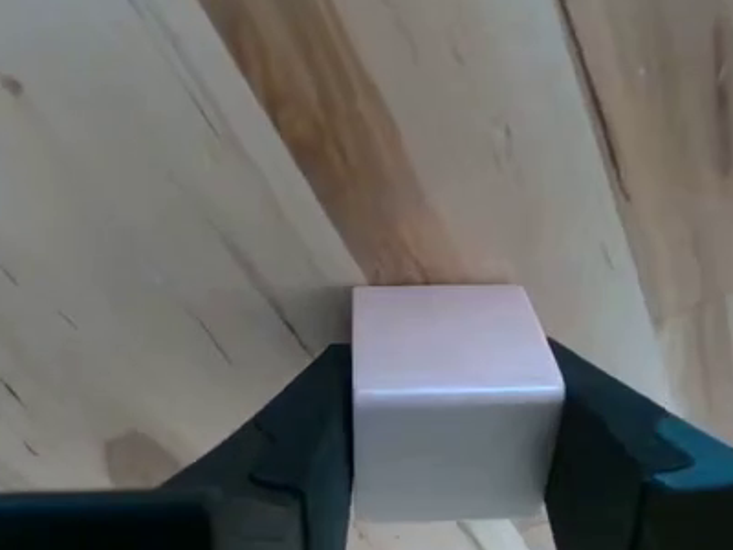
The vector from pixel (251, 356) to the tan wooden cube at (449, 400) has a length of 47 millimetres.
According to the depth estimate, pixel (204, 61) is 85 millimetres from the camera.
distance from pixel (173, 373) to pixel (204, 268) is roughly 26 millimetres
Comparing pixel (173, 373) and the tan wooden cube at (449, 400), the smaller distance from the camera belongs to the tan wooden cube at (449, 400).
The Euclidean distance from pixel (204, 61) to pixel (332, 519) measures 67 millimetres.
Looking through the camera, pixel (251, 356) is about 115 millimetres away.
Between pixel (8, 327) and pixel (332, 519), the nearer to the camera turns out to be pixel (332, 519).
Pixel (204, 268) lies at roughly 104 millimetres from the camera.
